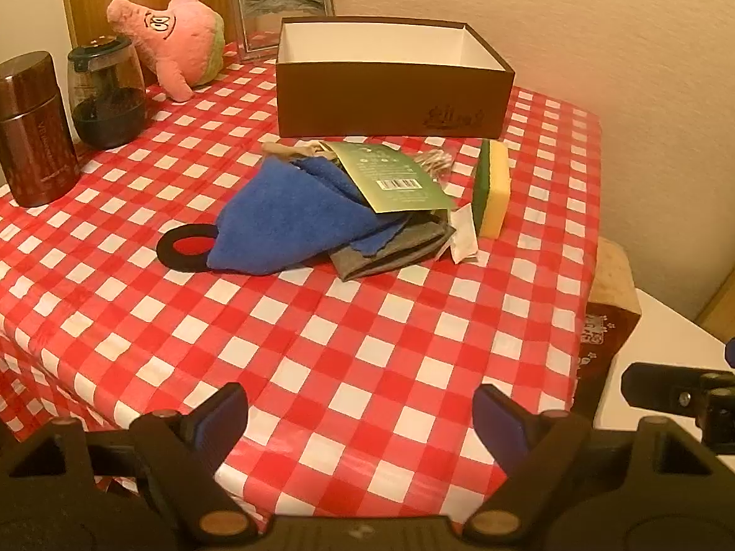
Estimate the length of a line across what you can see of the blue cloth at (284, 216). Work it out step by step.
Actual span ~ 19.1 cm
Opposite edges: (218, 216), (405, 216)
Span in the image = 405 - 218 = 187 px
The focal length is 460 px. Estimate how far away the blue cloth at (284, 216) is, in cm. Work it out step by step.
Depth = focal length * actual span / span in the image = 460 * 19.1 / 187 = 47.0 cm
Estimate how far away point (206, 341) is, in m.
0.399
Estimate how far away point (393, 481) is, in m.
0.319
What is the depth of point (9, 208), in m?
0.515
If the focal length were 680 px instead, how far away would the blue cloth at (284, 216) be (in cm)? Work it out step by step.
Depth = focal length * actual span / span in the image = 680 * 19.1 / 187 = 69.5 cm
